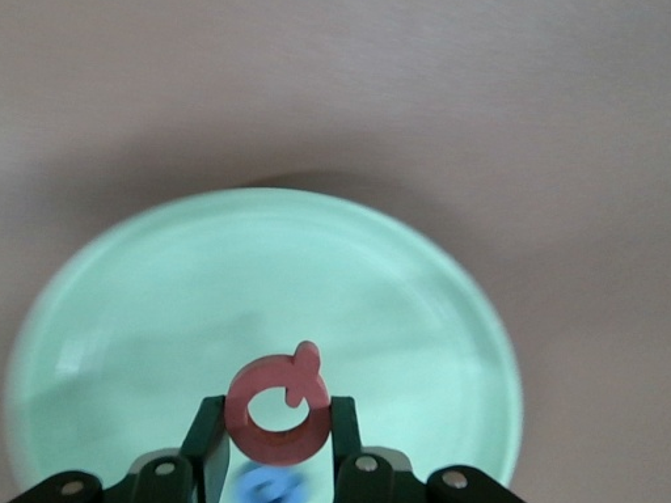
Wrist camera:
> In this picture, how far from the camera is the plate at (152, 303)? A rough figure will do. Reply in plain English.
Close to 204 mm.
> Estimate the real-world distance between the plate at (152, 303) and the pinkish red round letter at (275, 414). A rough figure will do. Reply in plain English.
It's about 71 mm.
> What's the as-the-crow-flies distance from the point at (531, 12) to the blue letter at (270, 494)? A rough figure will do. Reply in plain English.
About 224 mm.
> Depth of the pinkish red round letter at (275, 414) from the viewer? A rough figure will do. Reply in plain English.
Maybe 218 mm.
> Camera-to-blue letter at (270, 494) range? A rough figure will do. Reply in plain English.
Roughly 226 mm.
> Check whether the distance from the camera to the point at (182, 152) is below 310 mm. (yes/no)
Yes
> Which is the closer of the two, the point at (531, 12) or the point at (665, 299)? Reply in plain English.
The point at (531, 12) is closer.
